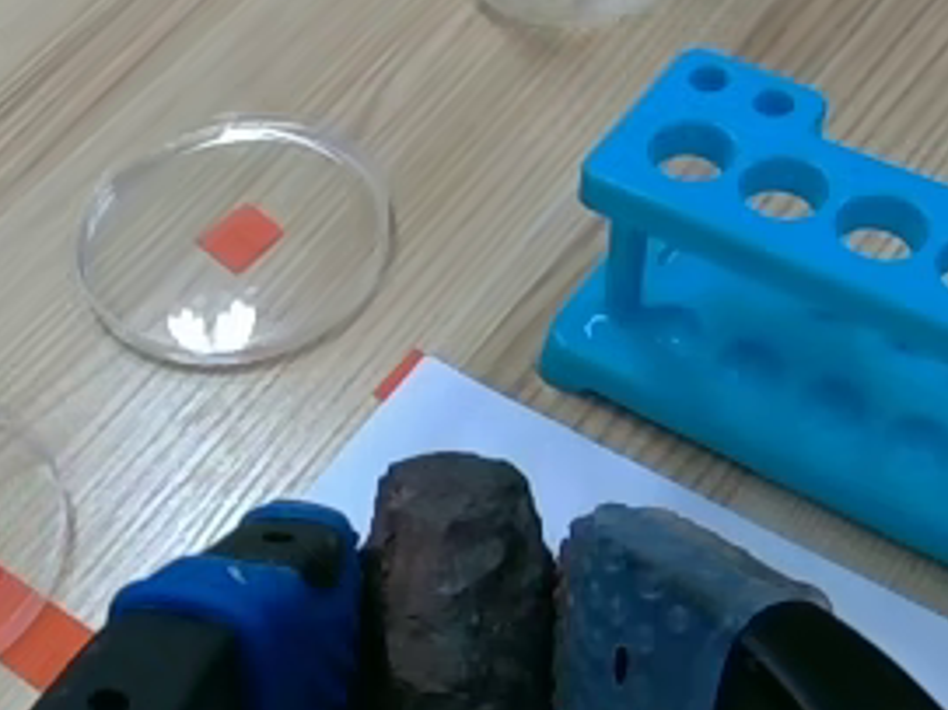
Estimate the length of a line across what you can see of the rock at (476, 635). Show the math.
True size ~ 1.7 cm
Edges: (361, 624), (549, 642)
Size in the image = sqrt((549 - 361)**2 + (642 - 624)**2) = 189 px
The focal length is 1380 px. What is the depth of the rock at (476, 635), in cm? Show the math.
Distance = focal length * true size / size in the image = 1380 * 1.7 / 189 = 12.4 cm
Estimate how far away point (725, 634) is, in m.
0.099
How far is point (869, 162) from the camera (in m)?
0.290
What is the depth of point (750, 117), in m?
0.301
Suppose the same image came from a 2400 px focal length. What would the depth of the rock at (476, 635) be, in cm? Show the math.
Distance = focal length * true size / size in the image = 2400 * 1.7 / 189 = 21.6 cm
